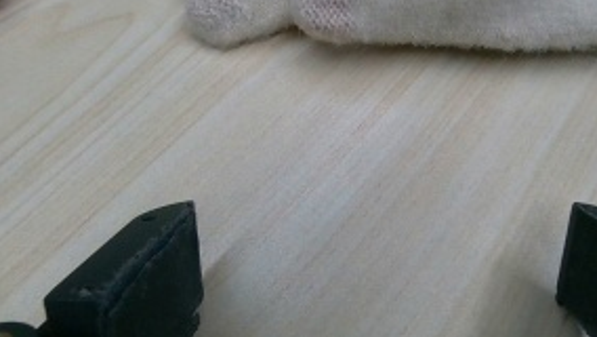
How far off is pixel <120, 17> from whoever took this picture (inches)? Digits only.
Answer: 6.1
I'd like the distance from the camera to pixel <244, 182>. (Unit: inches) Digits only.
Answer: 4.7
Check whether the distance from the camera to pixel <261, 15> exceeds 12 in. (Y/N)
Answer: N
If you measured from the camera, would pixel <24, 119> or pixel <553, 217> be closer?
Answer: pixel <553, 217>
Tell me how far into the scene pixel <568, 314> sits, measured from the camera. (Unit: inches) Digits only.
Answer: 3.7
